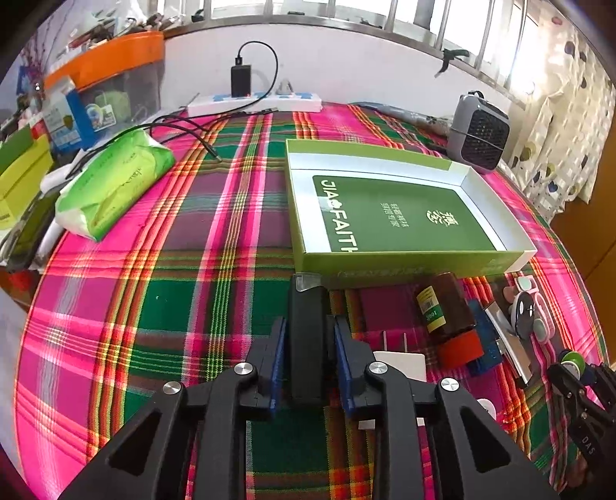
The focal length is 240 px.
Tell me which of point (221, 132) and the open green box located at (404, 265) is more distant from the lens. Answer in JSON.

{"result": "point (221, 132)"}

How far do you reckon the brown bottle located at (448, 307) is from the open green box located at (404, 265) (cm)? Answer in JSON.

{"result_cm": 3.7}

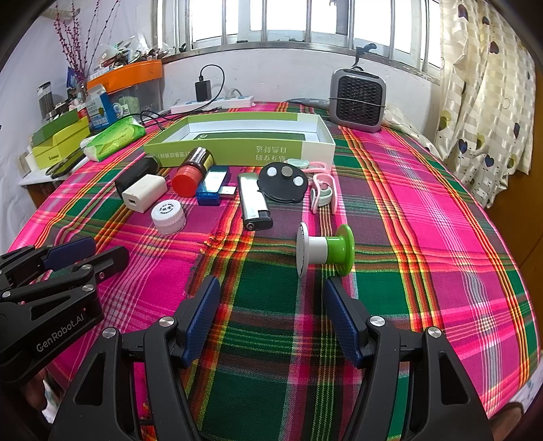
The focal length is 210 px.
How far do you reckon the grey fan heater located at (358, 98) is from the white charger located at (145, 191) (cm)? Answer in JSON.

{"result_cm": 40.1}

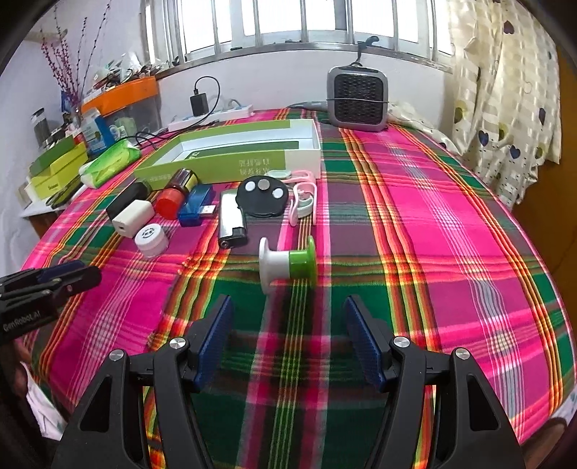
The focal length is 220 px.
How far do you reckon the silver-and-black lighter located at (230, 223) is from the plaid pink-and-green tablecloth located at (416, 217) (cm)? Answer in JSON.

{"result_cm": 16.4}

